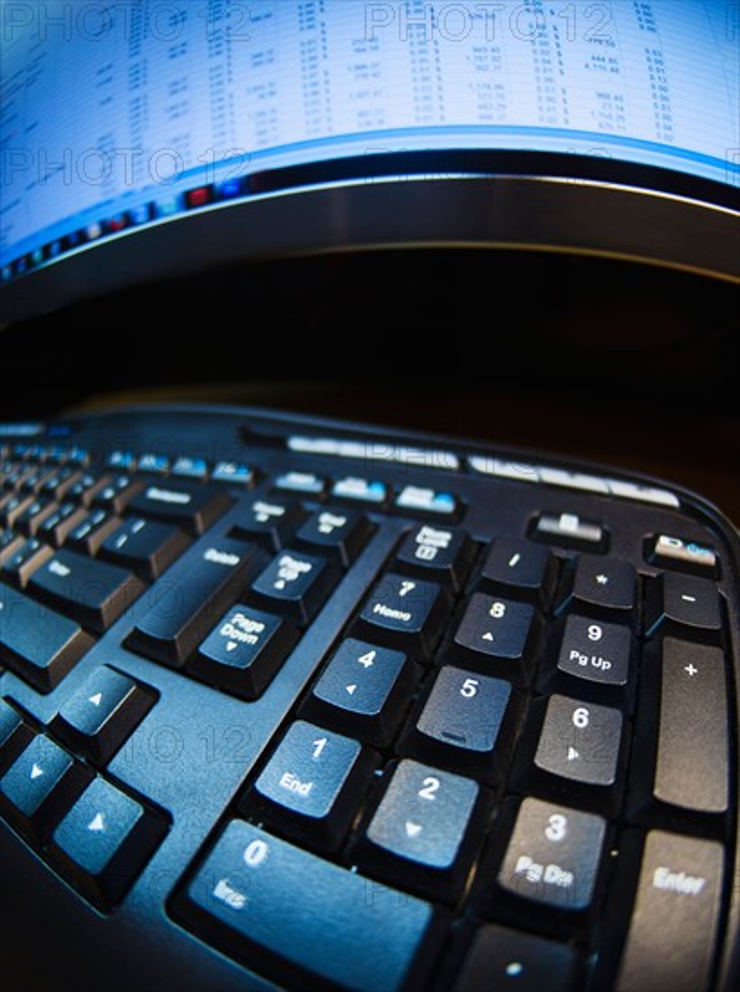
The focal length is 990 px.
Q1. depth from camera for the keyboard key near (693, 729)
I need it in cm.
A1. 16.3cm, roughly.

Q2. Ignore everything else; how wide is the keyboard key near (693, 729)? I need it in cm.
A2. I'd estimate 1.1cm.

